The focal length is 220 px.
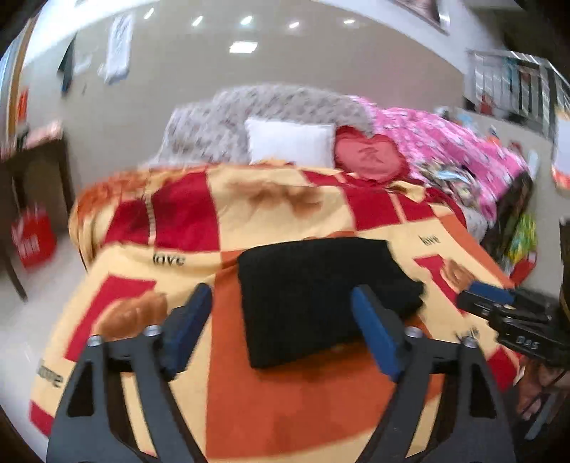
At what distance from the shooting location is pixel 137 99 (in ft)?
3.131

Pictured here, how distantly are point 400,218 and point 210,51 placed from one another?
4.467 ft

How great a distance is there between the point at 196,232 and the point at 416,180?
0.977 m

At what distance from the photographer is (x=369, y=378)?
17.1 cm

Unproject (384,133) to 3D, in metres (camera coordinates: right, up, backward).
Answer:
(0.579, 0.563, -1.054)

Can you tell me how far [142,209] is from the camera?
0.358 meters

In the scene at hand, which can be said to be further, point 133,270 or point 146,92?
point 146,92

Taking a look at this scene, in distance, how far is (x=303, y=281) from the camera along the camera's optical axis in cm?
22.8

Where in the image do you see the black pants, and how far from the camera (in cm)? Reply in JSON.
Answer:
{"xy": [321, 296], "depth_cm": 21.2}

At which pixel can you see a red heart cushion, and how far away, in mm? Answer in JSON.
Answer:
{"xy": [369, 160], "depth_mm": 943}

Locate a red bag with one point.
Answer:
(34,237)

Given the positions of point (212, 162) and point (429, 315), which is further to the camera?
point (212, 162)

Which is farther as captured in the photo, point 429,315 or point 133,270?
point 133,270

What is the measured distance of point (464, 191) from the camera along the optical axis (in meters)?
0.717

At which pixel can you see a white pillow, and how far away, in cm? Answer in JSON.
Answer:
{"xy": [290, 148], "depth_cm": 88.2}

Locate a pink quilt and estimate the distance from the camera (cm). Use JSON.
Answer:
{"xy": [456, 160], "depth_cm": 86.9}

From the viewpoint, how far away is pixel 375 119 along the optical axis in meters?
1.058

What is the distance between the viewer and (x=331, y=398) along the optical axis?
155 mm

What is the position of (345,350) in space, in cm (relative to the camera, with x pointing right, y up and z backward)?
(6.7, -12.4, -20.2)

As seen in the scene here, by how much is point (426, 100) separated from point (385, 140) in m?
0.963

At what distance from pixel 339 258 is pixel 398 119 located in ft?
4.459

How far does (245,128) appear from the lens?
921 millimetres
